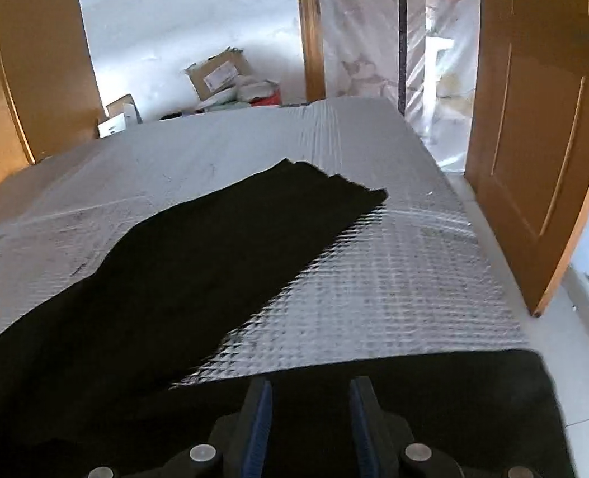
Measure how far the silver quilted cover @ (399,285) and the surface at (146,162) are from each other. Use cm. 35.7 cm
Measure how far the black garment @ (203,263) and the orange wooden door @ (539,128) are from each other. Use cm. 118.6 cm
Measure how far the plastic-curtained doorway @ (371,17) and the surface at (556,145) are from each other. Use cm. 103.0 cm
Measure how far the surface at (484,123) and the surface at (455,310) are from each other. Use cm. 160.4 cm
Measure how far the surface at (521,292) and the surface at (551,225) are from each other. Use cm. 30.5 cm
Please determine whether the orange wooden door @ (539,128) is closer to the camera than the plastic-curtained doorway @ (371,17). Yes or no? yes
